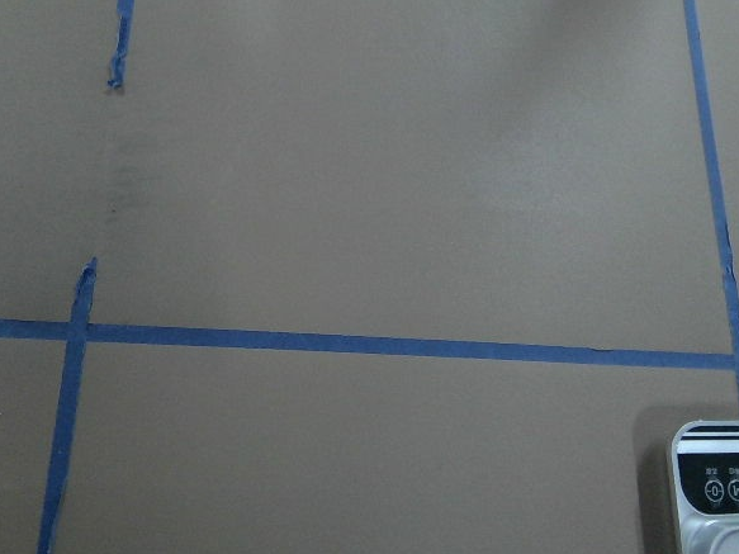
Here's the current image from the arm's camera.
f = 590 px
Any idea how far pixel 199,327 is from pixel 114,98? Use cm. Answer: Just about 15.0 cm.
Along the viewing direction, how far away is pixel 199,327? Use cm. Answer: Somewhere near 32.9 cm.
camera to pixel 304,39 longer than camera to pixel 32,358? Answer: yes
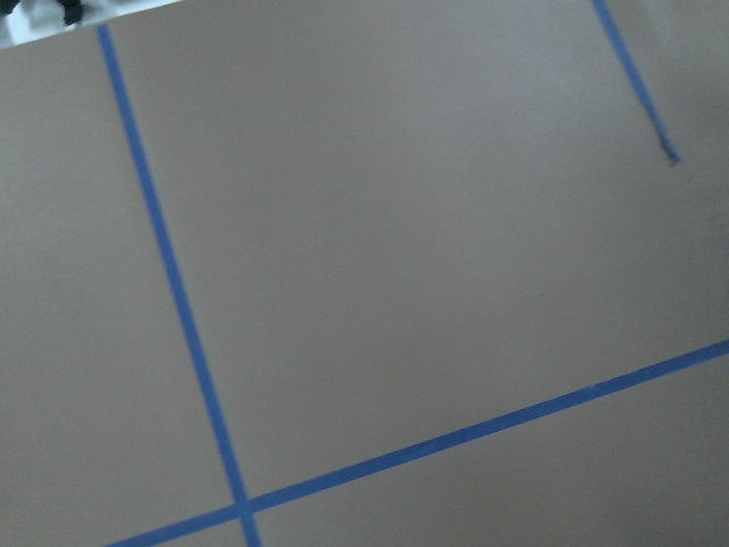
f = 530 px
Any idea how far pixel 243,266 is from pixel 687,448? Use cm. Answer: Just about 35.2 cm.
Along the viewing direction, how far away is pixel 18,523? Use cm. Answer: Somewhere near 36.5 cm.
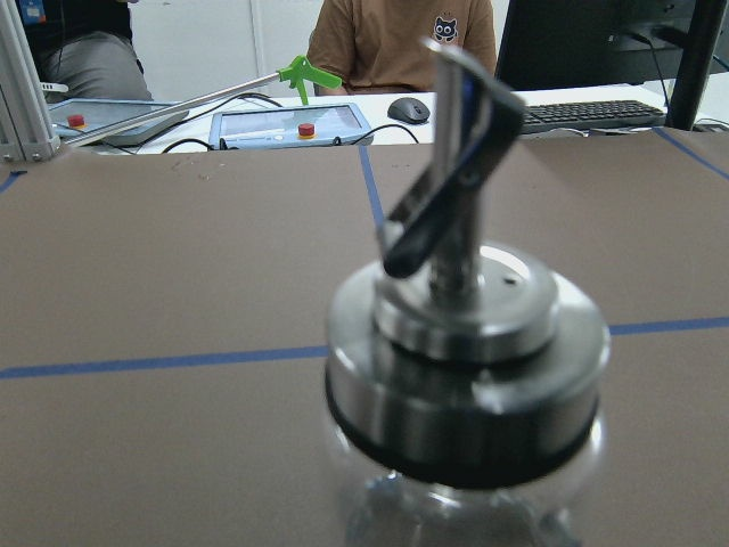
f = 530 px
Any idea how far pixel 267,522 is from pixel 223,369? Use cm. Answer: Just about 11.1 cm.
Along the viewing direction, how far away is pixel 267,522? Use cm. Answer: Somewhere near 24.0 cm.
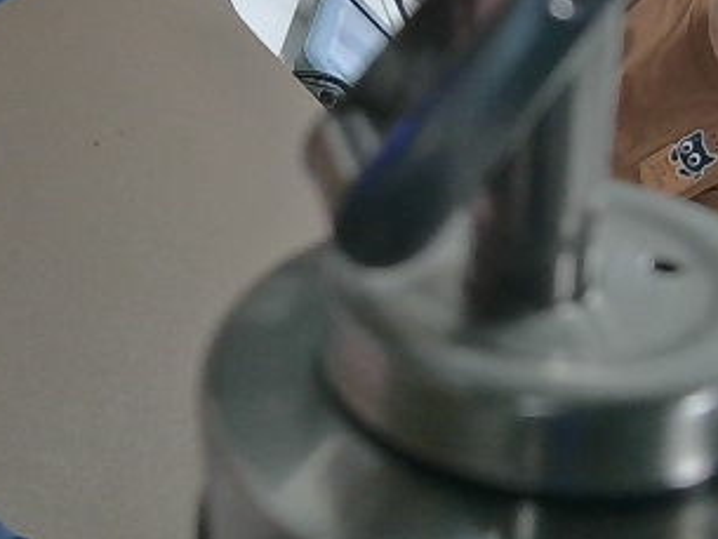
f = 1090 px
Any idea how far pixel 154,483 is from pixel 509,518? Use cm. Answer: Just about 26.5 cm.
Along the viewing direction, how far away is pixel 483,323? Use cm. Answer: Somewhere near 12.9 cm.
